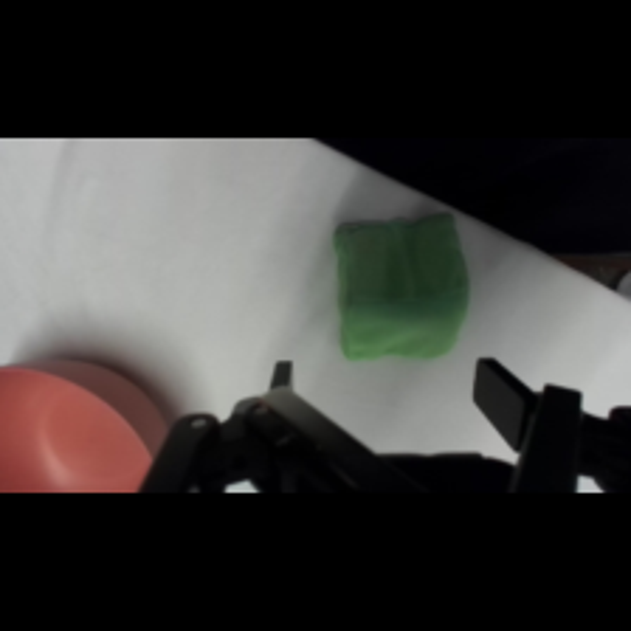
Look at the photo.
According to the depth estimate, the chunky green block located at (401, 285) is 205 mm from the camera.
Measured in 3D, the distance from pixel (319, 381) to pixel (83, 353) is 189 mm.
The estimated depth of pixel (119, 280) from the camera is 255 mm.
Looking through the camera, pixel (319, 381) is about 265 mm away.
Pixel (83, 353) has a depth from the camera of 271 mm.
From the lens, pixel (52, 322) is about 266 mm away.
